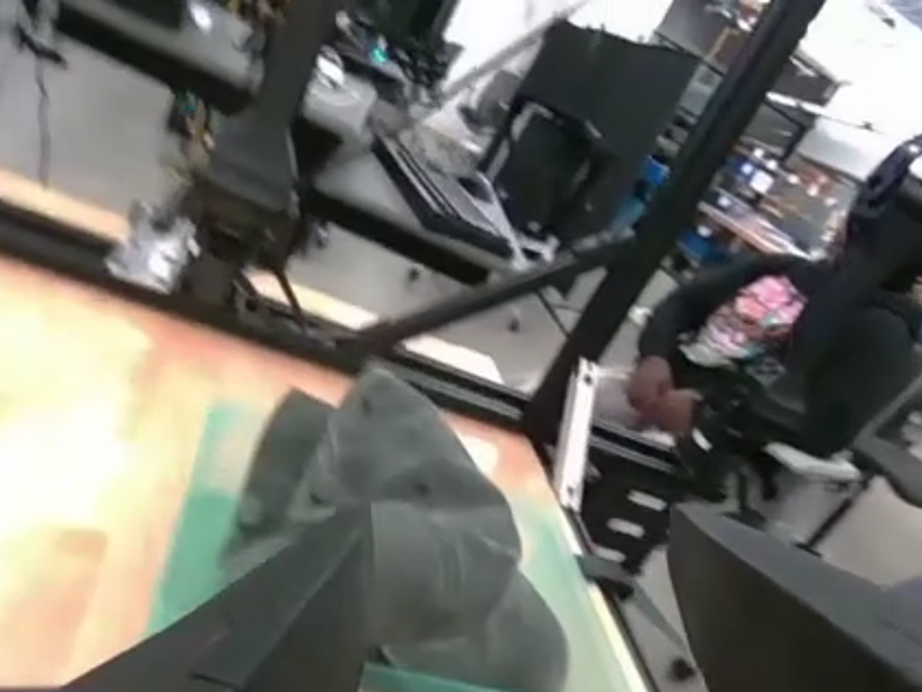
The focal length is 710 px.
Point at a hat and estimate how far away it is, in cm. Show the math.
Position in the image: (365, 460)
Endpoints: (263, 430), (565, 639)
Apparent size = √((565 - 263)² + (639 - 430)²) = 367 px
Physical size ≈ 20.8 cm
Distance from the camera = focal length × physical size / apparent size = 710 × 20.8 / 367 = 40.2 cm
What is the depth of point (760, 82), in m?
0.62
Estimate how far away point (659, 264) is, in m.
0.70
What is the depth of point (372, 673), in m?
0.31
